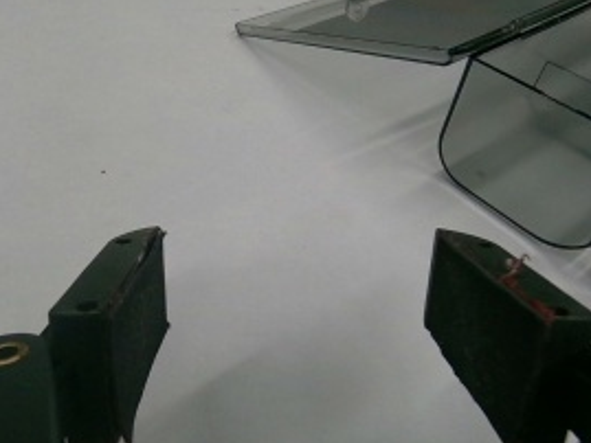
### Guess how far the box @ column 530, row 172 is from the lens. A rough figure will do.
19 centimeters

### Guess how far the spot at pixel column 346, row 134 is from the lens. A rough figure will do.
19 centimeters

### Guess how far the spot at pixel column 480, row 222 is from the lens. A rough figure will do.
17 centimeters

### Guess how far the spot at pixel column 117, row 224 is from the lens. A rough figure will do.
15 centimeters

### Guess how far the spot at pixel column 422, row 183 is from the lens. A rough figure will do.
18 centimeters

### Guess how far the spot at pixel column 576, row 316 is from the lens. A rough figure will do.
7 centimeters

